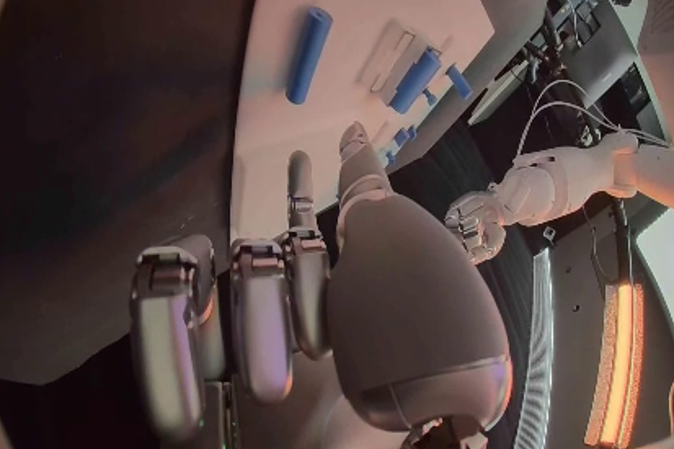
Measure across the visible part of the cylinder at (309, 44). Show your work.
Physical size ≈ 5.0 cm
Edges: (289, 102), (322, 10)
Apparent size = √((322 − 289)² + (102 − 10)²) = 98 px
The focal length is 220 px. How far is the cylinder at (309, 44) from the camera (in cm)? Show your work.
Distance = focal length × physical size / apparent size = 220 × 5.0 / 98 = 11.2 cm
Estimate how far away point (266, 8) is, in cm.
8.6
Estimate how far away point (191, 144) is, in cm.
12.1
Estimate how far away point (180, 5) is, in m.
0.06
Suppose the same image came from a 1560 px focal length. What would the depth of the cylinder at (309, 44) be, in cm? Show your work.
Distance = focal length × physical size / apparent size = 1560 × 5.0 / 98 = 79.6 cm
